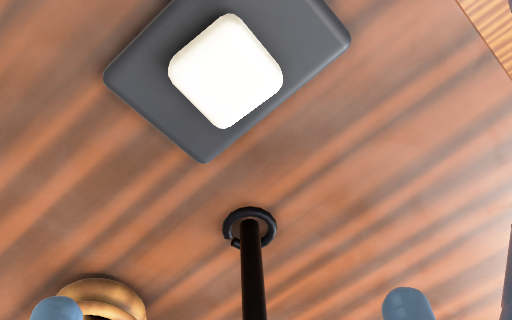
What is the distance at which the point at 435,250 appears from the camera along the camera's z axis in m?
0.395

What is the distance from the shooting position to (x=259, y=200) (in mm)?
357

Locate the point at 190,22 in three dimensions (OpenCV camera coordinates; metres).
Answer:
(-0.036, -0.077, 0.263)

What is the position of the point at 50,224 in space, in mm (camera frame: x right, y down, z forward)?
(-157, 49, 360)

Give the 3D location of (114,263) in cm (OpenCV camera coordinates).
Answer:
(-11.6, 8.5, 38.5)

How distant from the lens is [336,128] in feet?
1.068

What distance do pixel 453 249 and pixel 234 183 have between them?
197mm

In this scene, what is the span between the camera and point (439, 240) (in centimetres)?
38.9

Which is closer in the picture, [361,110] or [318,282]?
[361,110]

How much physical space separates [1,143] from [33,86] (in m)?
0.052

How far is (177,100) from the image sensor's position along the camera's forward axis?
28.8 cm

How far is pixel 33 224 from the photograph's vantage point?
0.359 meters

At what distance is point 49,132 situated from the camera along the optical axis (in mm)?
316

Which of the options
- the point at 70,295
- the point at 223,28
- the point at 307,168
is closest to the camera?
the point at 223,28

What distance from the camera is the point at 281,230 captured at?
37.5 cm

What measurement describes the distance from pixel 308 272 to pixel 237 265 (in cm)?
6.1

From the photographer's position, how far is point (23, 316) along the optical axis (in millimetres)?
415

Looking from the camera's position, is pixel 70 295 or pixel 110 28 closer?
pixel 110 28

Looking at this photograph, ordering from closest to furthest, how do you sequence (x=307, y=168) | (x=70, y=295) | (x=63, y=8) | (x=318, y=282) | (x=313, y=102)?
(x=63, y=8), (x=313, y=102), (x=307, y=168), (x=70, y=295), (x=318, y=282)

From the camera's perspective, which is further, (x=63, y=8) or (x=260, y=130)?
(x=260, y=130)

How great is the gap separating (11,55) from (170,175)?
0.415ft

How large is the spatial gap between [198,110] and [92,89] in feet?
0.231

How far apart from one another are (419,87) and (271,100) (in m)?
0.101
